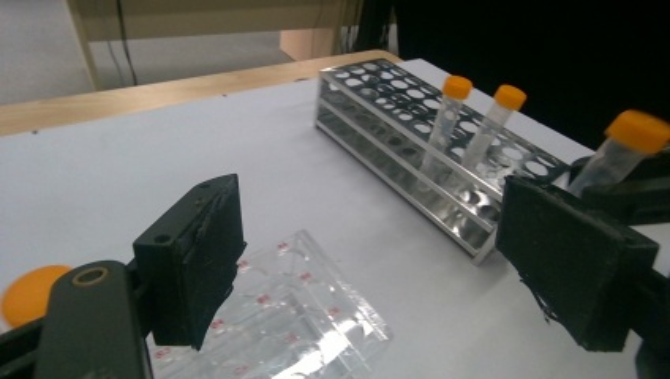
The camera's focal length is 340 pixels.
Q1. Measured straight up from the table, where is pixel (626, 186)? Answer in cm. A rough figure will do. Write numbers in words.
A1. fourteen centimetres

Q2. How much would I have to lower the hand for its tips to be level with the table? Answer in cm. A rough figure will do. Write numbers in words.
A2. fifteen centimetres

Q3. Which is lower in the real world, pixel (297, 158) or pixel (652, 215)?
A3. pixel (297, 158)

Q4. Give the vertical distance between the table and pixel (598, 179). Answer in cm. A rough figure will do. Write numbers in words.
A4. fourteen centimetres

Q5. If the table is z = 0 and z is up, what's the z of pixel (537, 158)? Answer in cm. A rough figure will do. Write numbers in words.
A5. eight centimetres

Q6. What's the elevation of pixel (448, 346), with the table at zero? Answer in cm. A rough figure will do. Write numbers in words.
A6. zero centimetres

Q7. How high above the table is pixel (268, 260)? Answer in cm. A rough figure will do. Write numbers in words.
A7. seven centimetres

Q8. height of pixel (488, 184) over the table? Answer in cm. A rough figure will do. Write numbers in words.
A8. seven centimetres

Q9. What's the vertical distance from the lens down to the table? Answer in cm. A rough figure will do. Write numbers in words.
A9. twenty-three centimetres

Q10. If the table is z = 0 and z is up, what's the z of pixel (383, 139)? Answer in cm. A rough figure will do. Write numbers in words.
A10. four centimetres

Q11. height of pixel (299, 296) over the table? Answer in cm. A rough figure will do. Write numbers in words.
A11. seven centimetres

